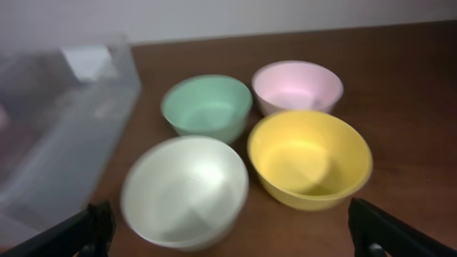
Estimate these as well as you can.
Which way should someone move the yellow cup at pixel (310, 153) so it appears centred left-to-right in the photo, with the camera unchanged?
left
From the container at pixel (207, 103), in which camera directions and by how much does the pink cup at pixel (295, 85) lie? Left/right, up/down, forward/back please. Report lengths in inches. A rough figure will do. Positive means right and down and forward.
[6, -1, 0]
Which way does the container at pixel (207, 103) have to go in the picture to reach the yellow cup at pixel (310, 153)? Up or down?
down
